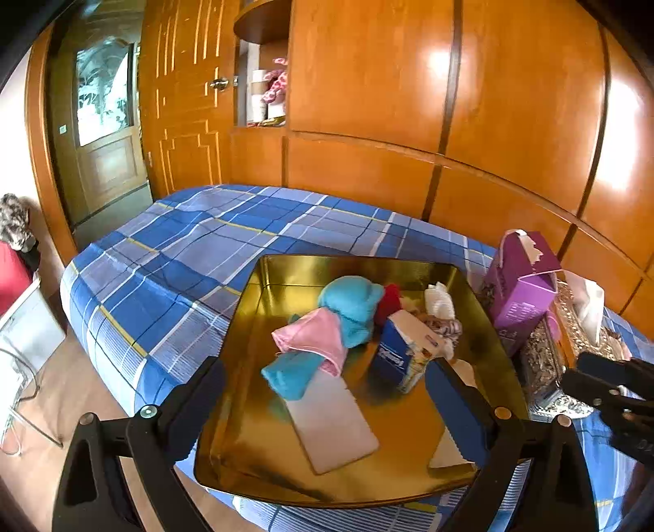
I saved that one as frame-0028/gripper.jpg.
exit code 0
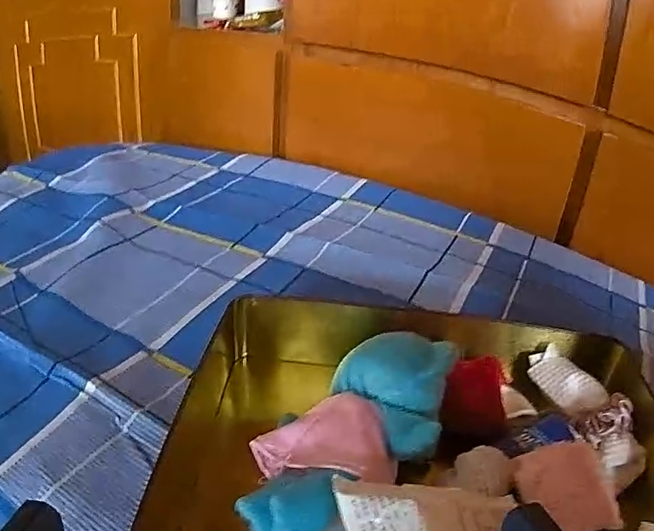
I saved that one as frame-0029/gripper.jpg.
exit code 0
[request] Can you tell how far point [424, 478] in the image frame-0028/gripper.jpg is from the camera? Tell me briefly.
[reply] Around 163 millimeters.
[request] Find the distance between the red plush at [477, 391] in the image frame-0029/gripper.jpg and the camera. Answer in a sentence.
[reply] It's about 295 millimeters away.
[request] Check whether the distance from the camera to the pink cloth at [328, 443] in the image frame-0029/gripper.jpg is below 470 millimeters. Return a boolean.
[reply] True
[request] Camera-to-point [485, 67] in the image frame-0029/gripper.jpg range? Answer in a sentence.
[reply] It's 541 millimeters away.
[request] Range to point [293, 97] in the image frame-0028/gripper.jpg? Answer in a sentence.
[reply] The camera is 498 millimeters from point [293, 97] in the image frame-0028/gripper.jpg.
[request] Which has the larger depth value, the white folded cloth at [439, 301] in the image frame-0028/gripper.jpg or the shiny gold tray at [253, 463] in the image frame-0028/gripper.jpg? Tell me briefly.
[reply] The white folded cloth, I'd say.
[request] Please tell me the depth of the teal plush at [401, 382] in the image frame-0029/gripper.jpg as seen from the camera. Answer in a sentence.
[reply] I'd estimate 255 millimeters.
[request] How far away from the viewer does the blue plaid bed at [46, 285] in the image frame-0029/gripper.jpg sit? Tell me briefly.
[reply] Approximately 413 millimeters.
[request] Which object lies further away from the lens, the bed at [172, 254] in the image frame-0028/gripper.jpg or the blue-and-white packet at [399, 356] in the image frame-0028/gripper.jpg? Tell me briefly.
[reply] The bed, I'd say.
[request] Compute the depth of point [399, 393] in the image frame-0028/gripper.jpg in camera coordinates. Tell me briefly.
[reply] Roughly 232 millimeters from the viewpoint.
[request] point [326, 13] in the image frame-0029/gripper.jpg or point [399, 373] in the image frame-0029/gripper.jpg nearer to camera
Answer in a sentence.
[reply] It looks like point [399, 373] in the image frame-0029/gripper.jpg is nearer.
